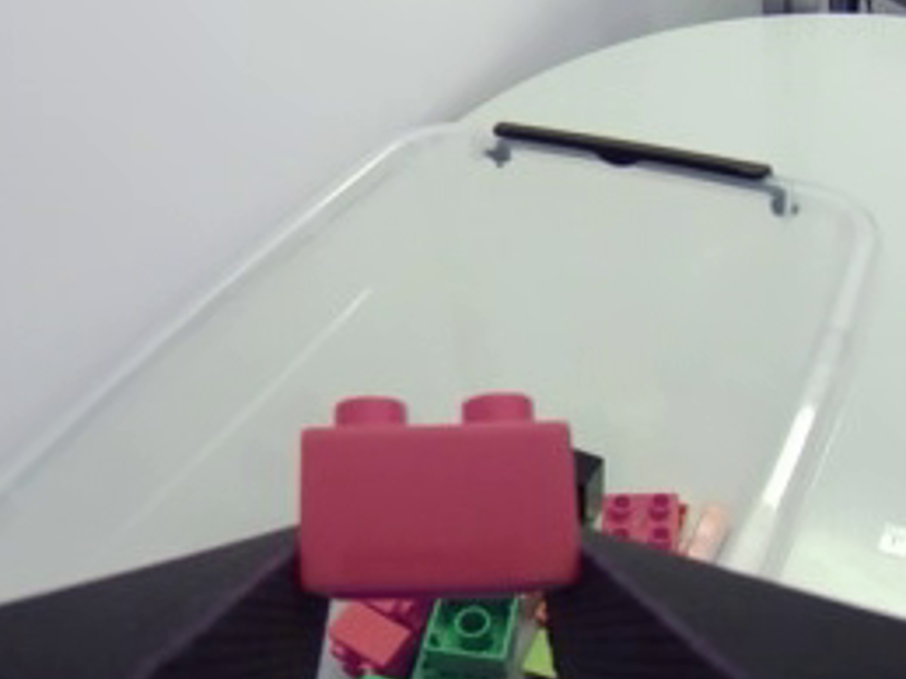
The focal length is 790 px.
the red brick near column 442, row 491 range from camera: 8.5 cm
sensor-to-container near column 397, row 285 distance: 30.8 cm
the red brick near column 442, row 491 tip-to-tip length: 3.1 cm
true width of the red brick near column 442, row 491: 1.9 cm
